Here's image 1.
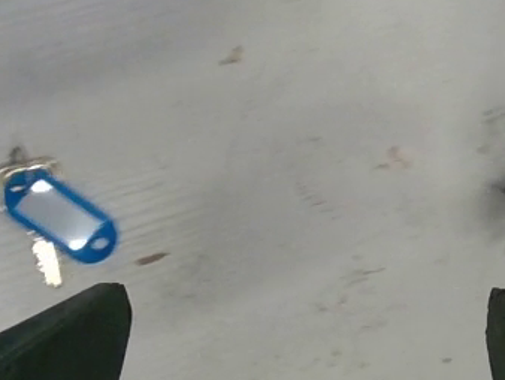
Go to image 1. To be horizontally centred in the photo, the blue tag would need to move right.
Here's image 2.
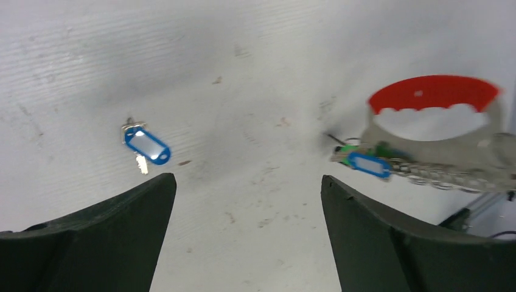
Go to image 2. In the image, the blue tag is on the left.
